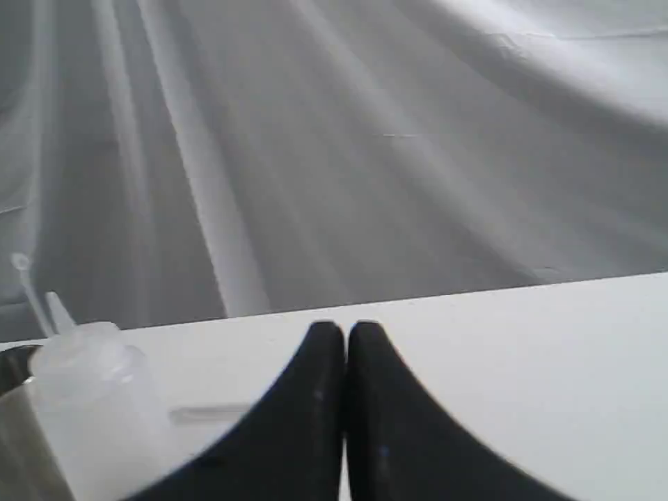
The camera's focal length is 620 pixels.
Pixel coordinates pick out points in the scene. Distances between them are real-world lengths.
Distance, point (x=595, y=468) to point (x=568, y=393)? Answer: 8.5 centimeters.
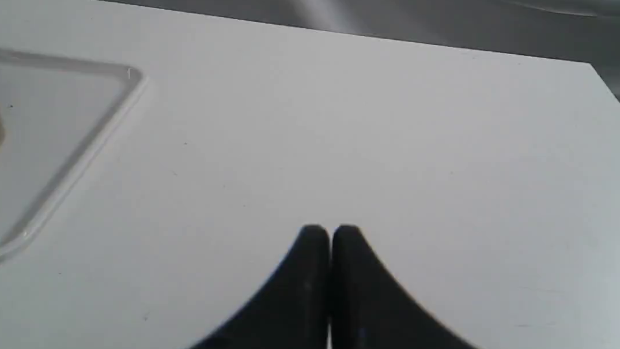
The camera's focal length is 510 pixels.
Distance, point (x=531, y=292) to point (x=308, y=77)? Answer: 32.6 centimeters.
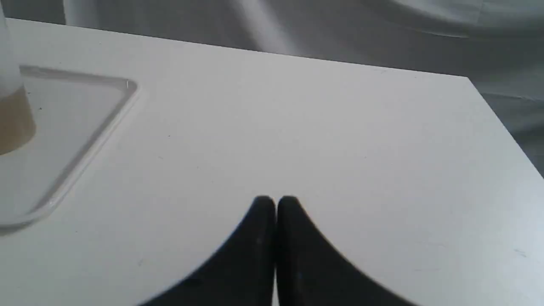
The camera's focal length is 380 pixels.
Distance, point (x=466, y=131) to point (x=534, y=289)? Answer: 27.3 centimeters.
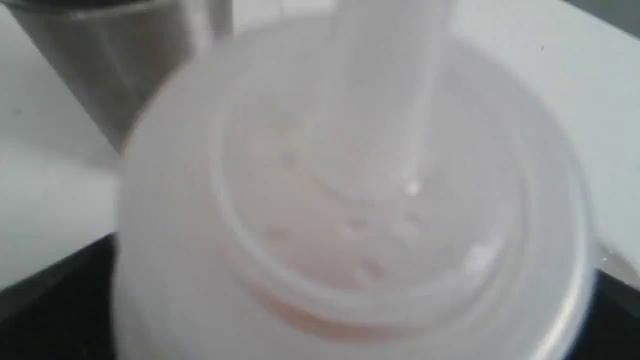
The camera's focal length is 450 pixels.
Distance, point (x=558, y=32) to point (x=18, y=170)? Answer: 37.5 centimeters.
